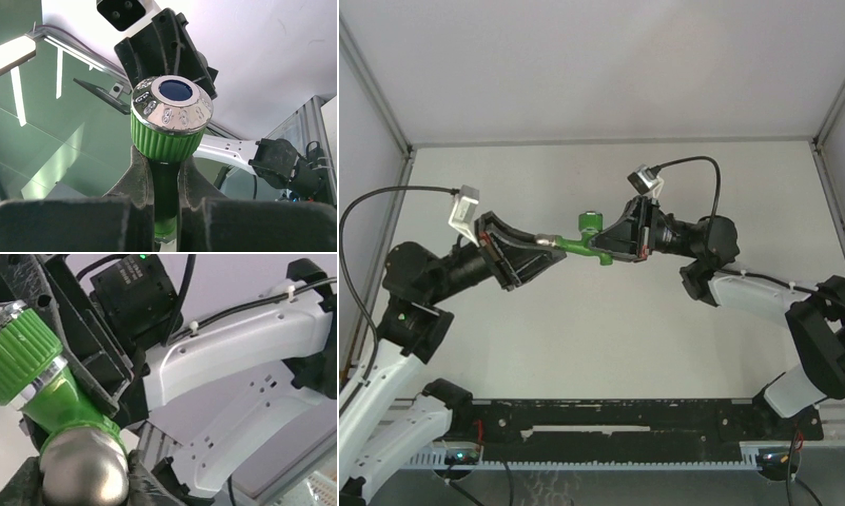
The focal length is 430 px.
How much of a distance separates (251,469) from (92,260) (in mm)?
536

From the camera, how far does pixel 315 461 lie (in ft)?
2.932

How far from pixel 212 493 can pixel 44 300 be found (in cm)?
40.4

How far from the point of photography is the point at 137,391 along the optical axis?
37.0cm

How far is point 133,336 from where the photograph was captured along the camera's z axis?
1.113ft

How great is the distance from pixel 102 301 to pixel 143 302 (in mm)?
29

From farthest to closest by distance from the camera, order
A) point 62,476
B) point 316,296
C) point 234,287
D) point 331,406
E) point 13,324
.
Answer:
point 331,406 → point 234,287 → point 316,296 → point 13,324 → point 62,476

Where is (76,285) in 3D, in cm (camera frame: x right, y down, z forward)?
(-5.6, -5.7, 26.1)

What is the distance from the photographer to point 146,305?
12.66 inches

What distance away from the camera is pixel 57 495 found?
114 mm

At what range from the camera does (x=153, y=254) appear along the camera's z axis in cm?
32.5

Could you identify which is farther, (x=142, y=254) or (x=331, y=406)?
(x=331, y=406)

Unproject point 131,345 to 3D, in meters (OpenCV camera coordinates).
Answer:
(-0.030, -0.027, 0.343)

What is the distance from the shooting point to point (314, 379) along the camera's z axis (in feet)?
1.559

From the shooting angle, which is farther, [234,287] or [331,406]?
[331,406]

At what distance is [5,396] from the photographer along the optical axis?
0.161 m

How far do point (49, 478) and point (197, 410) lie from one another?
2.617 feet

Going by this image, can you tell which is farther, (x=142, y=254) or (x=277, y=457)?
(x=277, y=457)

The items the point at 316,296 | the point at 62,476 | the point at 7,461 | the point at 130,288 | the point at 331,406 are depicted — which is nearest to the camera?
the point at 62,476

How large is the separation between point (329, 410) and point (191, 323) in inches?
22.20

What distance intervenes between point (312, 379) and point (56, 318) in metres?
0.330

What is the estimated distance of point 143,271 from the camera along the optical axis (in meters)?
0.321

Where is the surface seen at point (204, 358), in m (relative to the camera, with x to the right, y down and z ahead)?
(0.030, -0.019, 0.395)
